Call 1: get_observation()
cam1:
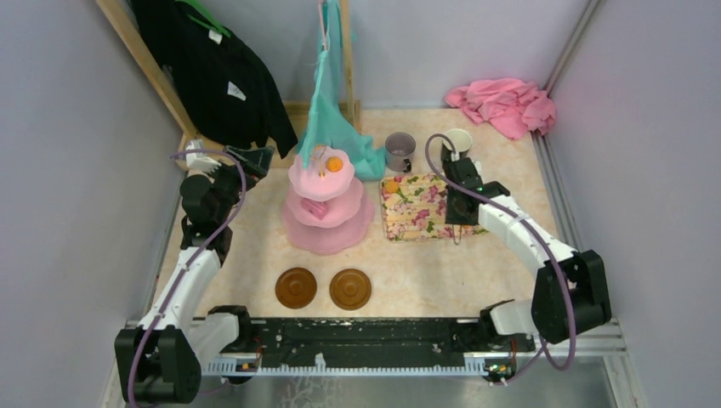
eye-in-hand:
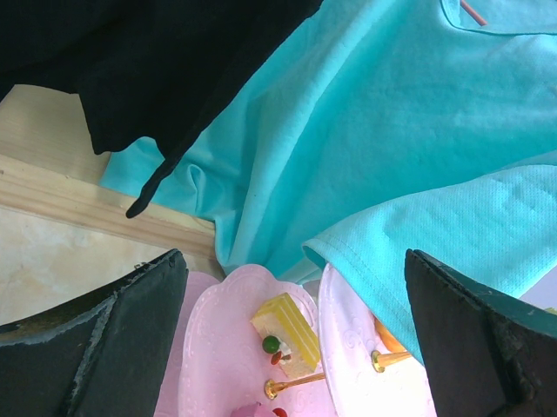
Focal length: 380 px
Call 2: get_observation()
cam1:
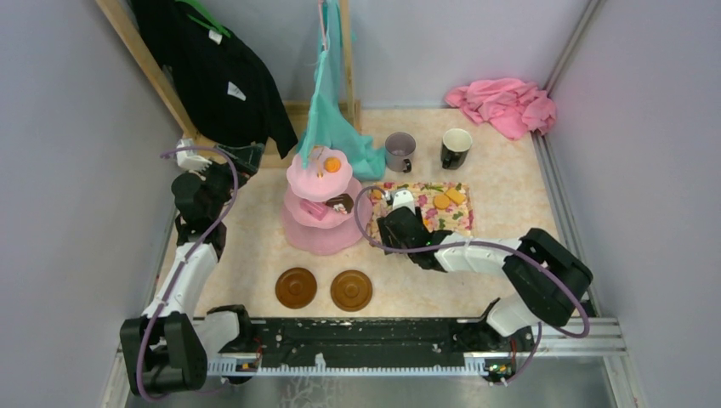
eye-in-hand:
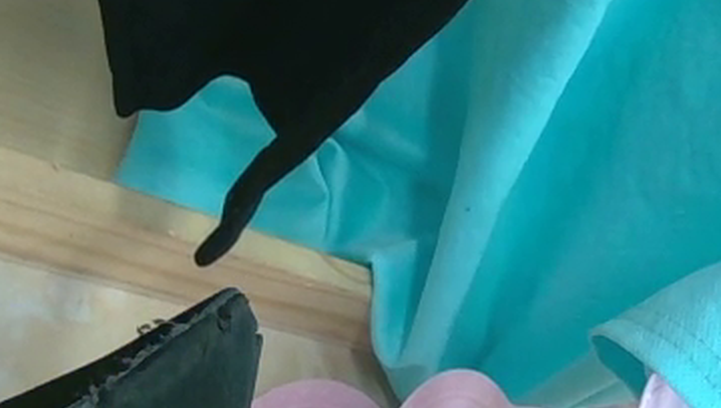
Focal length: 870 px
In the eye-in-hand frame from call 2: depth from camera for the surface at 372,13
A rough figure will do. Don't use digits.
Two hundred seventy-five millimetres
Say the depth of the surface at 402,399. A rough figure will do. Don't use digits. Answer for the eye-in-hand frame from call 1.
Two hundred fifty millimetres
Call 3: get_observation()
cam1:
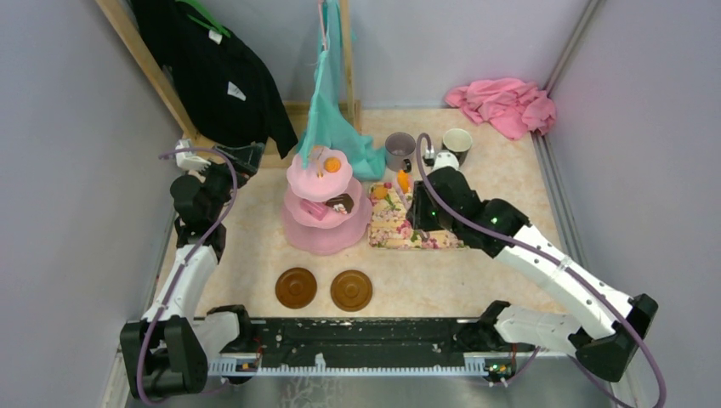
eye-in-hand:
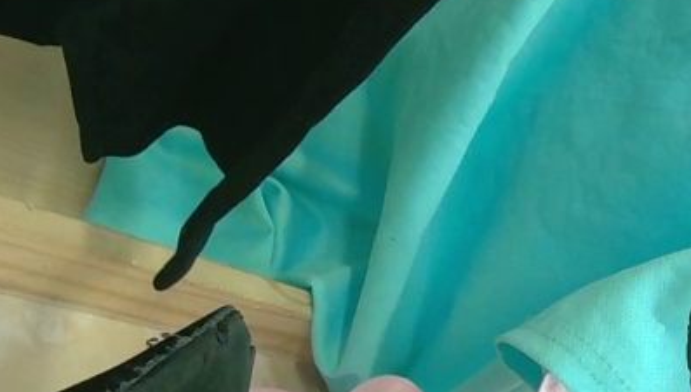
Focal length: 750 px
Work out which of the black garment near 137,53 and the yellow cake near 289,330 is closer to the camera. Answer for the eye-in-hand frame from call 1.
The black garment
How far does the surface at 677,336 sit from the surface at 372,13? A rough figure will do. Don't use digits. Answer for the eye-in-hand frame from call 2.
One hundred thirty-five millimetres
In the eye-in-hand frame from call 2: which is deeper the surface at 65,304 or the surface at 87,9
The surface at 87,9
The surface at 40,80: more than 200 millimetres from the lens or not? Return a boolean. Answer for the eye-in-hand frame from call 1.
True
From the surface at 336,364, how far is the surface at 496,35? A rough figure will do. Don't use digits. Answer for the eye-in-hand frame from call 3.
One hundred ninety-seven millimetres
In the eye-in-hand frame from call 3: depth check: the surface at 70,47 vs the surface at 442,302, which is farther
The surface at 442,302
